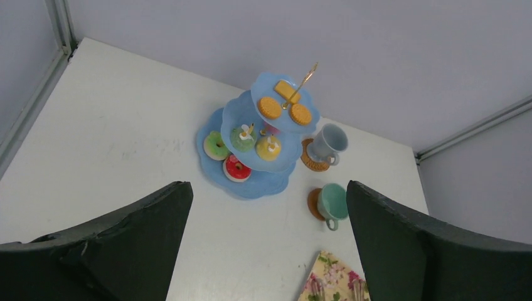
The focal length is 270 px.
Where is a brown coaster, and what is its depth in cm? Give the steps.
Location: (313, 195)
Opposite edges: (313, 189), (317, 218)
Size in the image = sqrt((317 - 313)^2 + (218 - 189)^2) = 29 px
Physical size ≈ 7.8 cm
Distance = focal length * physical size / size in the image = 270 * 7.8 / 29 = 72.6 cm
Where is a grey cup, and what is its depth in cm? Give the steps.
Location: (329, 143)
Opposite edges: (316, 161), (342, 130)
Size in the image = sqrt((342 - 316)^2 + (161 - 130)^2) = 40 px
Physical size ≈ 11.0 cm
Distance = focal length * physical size / size in the image = 270 * 11.0 / 40 = 74.2 cm
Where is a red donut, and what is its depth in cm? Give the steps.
Location: (237, 172)
Opposite edges: (224, 161), (246, 179)
Size in the image = sqrt((246 - 224)^2 + (179 - 161)^2) = 28 px
Physical size ≈ 6.6 cm
Distance = focal length * physical size / size in the image = 270 * 6.6 / 28 = 63.6 cm
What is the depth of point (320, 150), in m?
0.737
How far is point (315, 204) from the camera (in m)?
0.724
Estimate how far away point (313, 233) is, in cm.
68.3
